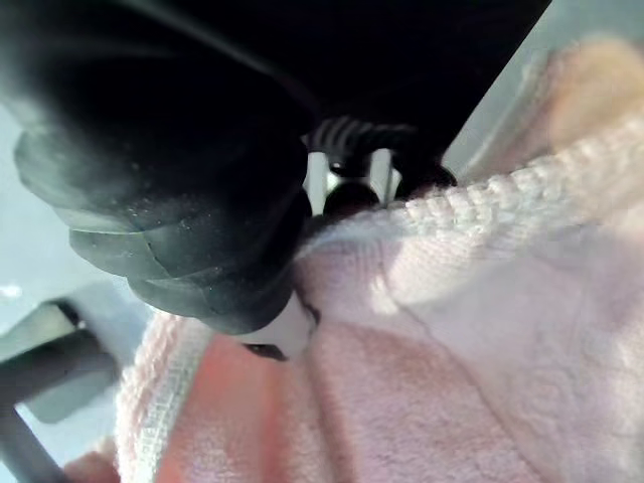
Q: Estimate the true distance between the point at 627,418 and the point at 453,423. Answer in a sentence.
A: The distance separating the point at 627,418 and the point at 453,423 is roughly 5.9 cm.
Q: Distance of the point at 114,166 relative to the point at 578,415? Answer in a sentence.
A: As the crow flies, the point at 578,415 to the point at 114,166 is 15.1 cm.
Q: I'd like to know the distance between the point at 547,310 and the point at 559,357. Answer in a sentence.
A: From the point at 547,310 to the point at 559,357 it is 1.8 cm.
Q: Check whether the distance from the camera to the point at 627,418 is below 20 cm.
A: Yes.
